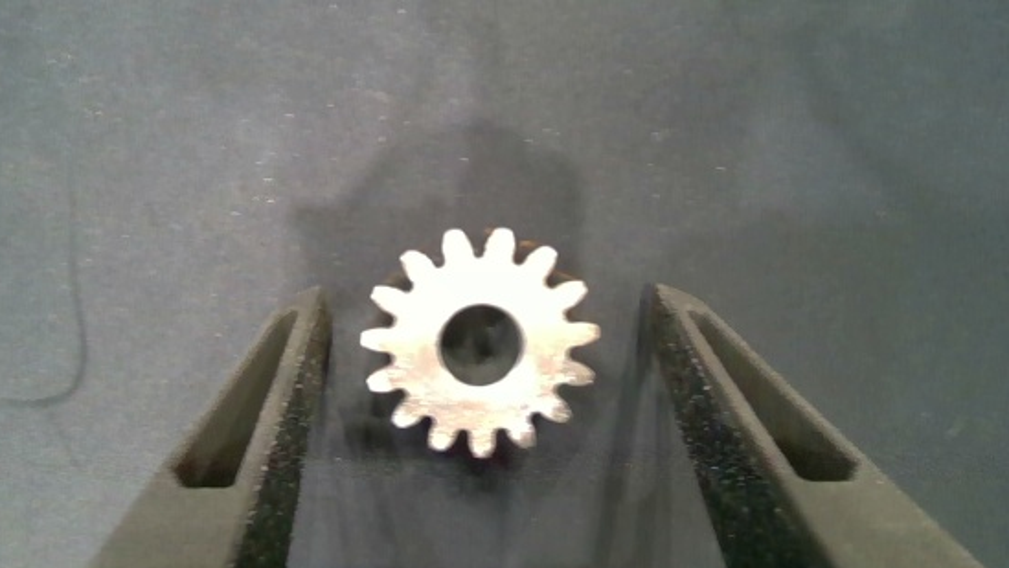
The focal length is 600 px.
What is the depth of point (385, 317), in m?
0.13
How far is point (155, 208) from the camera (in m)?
0.13
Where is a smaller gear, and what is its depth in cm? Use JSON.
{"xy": [491, 285], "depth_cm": 10.4}
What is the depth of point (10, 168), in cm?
12.6
